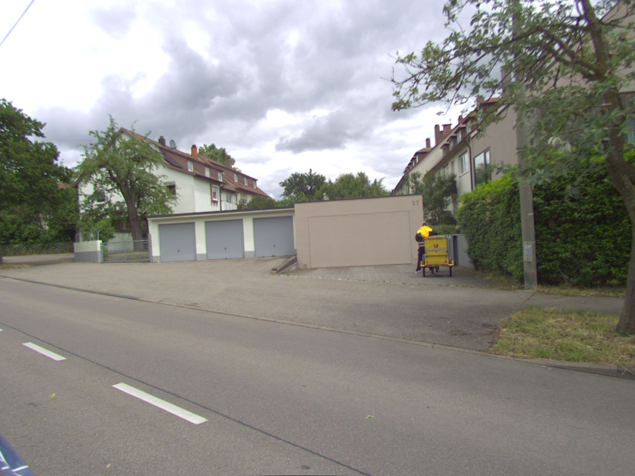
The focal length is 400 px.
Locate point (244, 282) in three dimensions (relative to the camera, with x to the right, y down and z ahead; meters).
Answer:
(-2.34, 1.39, 12.63)

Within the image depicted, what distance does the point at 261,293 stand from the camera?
10414mm

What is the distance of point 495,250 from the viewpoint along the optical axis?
1131 cm

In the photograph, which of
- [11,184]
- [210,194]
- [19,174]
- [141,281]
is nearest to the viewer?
[141,281]

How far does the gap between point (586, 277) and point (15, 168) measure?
26242 millimetres

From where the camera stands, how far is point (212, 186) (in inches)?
1468

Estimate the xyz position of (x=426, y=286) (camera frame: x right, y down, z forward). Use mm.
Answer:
(2778, 1214, 10289)

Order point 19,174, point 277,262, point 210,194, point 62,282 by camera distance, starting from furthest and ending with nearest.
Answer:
point 210,194 → point 19,174 → point 277,262 → point 62,282

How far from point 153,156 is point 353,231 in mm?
18848

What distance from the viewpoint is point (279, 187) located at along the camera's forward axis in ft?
140

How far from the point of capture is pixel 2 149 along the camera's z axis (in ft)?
75.6

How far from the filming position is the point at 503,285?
9760mm

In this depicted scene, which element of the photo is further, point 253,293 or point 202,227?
point 202,227

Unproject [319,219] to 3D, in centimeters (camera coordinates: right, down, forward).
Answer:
(9, -87, 1901)

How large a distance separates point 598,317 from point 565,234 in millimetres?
4024

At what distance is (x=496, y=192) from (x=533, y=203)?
210cm

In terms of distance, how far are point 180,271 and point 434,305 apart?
1210 cm

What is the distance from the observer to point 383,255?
18.7 metres

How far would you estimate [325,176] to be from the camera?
42738 millimetres

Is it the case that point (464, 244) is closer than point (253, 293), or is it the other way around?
point (253, 293)

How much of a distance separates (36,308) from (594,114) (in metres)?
11.8

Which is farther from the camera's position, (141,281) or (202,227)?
(202,227)

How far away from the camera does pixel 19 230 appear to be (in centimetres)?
4054
